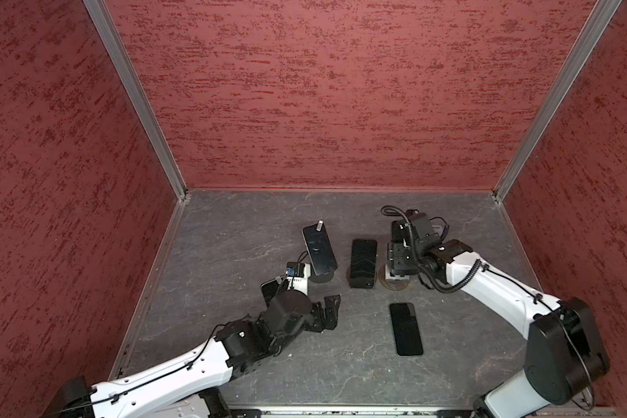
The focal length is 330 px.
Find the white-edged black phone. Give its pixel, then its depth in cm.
(407, 336), 88.6 cm
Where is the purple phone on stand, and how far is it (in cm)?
(318, 244), 96.2 cm
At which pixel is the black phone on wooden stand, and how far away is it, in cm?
(363, 253), 92.1 cm
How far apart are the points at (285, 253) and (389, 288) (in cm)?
34.2
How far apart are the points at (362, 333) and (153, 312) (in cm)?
58.4
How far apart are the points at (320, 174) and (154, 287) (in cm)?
65.4
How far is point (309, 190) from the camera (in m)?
1.271
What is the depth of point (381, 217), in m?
1.164
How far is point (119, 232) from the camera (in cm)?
89.6
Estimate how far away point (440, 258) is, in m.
0.624
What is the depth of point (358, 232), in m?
1.118
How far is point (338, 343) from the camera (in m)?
0.883
